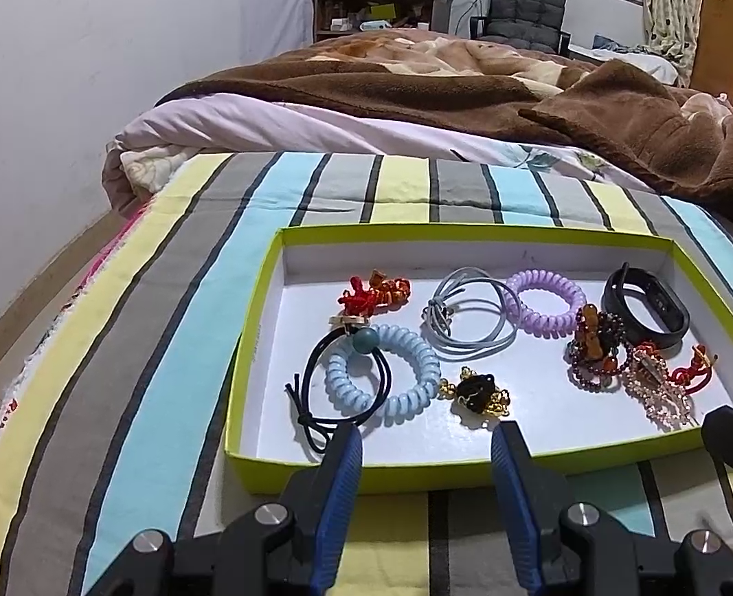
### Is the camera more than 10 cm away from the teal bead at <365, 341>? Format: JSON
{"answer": true}

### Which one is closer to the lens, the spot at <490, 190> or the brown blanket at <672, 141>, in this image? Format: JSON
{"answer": "spot at <490, 190>"}

